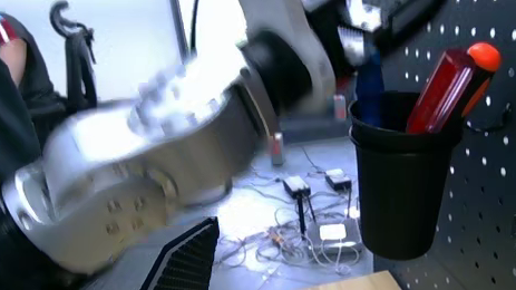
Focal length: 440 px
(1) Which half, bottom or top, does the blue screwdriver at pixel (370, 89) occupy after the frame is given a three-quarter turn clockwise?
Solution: top
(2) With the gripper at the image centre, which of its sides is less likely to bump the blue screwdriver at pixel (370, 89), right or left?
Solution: left
